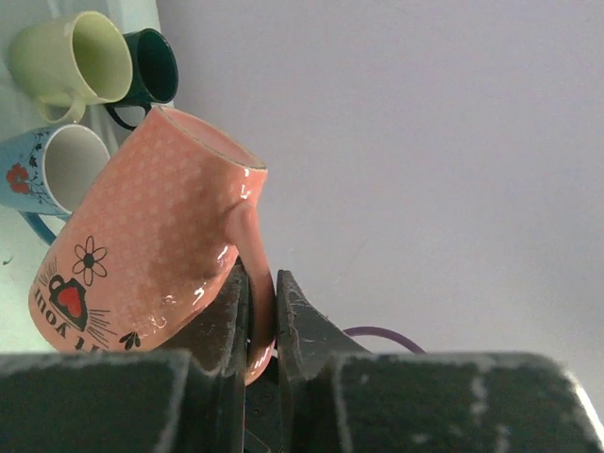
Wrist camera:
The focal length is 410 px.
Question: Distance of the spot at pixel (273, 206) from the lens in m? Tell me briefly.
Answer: I'd estimate 0.748 metres.

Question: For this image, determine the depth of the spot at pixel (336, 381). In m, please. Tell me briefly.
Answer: I'd estimate 0.033 metres.

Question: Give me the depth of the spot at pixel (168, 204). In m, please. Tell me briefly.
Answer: Its depth is about 0.134 metres.

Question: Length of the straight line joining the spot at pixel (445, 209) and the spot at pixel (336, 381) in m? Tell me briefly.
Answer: 0.681 metres or so.

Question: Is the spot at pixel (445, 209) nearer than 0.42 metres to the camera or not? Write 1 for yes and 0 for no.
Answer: 0

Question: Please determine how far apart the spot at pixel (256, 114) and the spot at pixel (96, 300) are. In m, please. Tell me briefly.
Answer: ~0.606 metres

